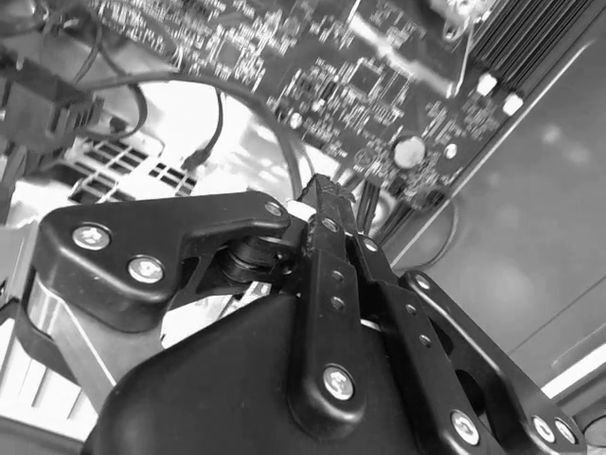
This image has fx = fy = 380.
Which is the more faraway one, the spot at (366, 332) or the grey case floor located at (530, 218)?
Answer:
The grey case floor located at (530, 218)
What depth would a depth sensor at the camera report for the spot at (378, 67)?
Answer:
Approximately 0.217m
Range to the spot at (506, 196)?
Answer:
Approximately 0.237m
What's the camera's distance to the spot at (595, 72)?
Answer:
Approximately 0.191m
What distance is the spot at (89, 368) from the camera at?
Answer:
Approximately 0.062m
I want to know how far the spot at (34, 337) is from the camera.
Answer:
Approximately 0.074m
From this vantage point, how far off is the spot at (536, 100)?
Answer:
Approximately 0.217m
